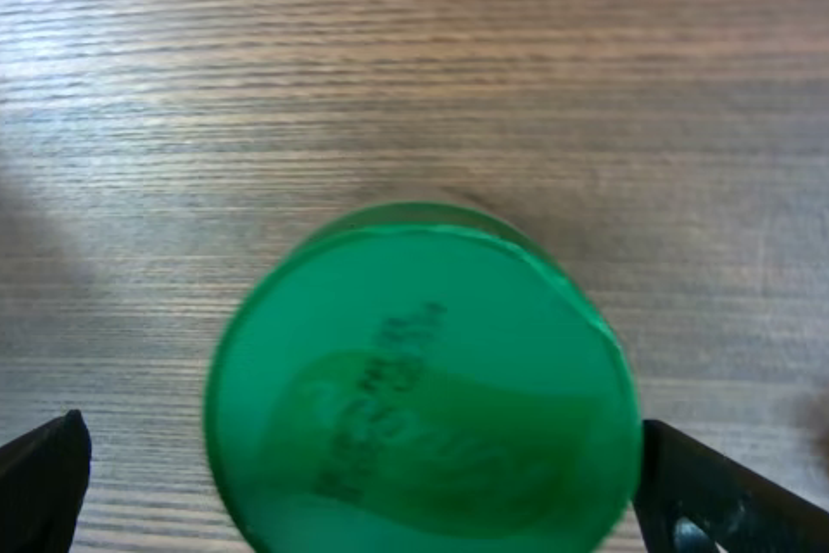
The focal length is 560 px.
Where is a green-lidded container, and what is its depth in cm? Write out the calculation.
Position in the image: (423, 420)
Opposite edges: (211, 377), (629, 377)
Span in pixels = 629 - 211 = 418 px
Real span: about 6.2 cm
Distance = focal length * real span / span in pixels = 560 * 6.2 / 418 = 8.3 cm
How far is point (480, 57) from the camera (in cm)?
15.4
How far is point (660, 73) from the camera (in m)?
0.15
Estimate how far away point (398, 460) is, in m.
0.08
